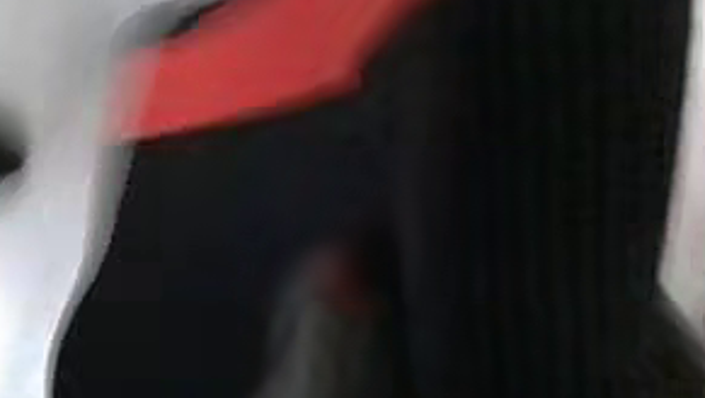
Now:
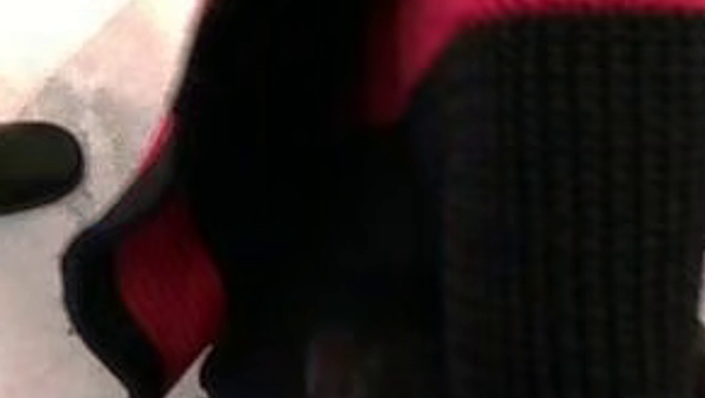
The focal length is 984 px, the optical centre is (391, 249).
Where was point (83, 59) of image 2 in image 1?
out of view
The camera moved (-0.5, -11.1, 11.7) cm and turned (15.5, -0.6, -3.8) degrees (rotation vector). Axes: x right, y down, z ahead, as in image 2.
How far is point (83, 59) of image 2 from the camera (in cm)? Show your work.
Match in image 1: out of view, so can't triangulate
Depth ≈ 77.2 cm
